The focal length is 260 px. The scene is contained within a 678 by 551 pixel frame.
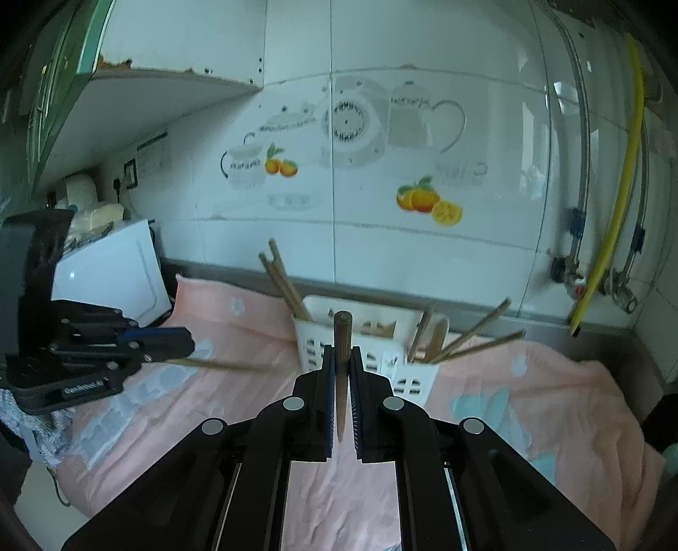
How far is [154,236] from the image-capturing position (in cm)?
53.1

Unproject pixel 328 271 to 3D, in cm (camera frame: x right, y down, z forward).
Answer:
(-1.7, -3.1, 46.2)

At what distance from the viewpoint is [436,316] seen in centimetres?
32.5

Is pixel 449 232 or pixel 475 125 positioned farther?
pixel 449 232

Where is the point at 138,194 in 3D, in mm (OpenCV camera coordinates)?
(-580, -273, 559)

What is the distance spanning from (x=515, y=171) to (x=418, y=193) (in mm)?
153

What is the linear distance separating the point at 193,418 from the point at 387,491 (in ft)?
0.977

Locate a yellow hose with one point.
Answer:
(626, 171)

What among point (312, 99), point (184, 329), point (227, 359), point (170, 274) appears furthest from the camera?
point (170, 274)

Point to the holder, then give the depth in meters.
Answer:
(409, 377), 0.310 meters

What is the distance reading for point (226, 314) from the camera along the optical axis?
21.37 inches

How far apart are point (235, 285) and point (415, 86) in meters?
0.495

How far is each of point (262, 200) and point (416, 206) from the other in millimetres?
266

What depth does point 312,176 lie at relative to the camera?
38.9cm

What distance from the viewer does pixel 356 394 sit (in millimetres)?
88

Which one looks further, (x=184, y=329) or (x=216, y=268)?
(x=216, y=268)

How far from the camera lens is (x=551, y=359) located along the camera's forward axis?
1.068 ft

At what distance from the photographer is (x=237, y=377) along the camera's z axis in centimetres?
40.8

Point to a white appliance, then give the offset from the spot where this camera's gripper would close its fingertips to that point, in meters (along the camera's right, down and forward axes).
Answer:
(115,271), offset (-0.482, -0.072, 0.280)

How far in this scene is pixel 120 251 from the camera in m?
0.415
